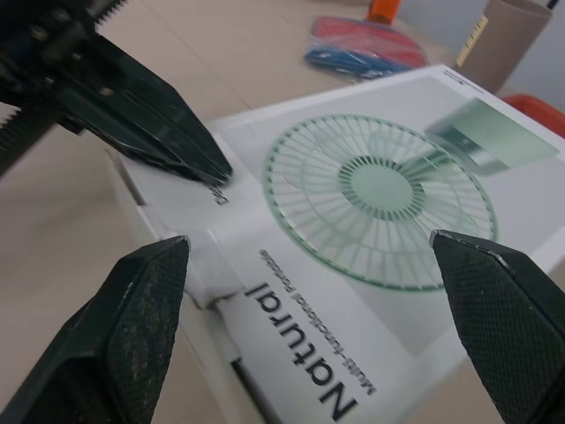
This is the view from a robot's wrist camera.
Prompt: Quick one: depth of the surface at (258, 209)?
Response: 0.150 m from the camera.

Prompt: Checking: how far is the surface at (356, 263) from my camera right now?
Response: Roughly 0.139 m from the viewpoint.

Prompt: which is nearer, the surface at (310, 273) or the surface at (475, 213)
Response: The surface at (310, 273) is the nearer one.

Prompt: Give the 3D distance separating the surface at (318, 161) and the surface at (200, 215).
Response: The distance is about 0.066 m.

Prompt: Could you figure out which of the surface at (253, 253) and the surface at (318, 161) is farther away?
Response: The surface at (318, 161) is further away.

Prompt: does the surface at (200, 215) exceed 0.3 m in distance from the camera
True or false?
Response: False.

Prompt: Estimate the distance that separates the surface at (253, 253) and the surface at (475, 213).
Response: The distance is about 0.111 m.

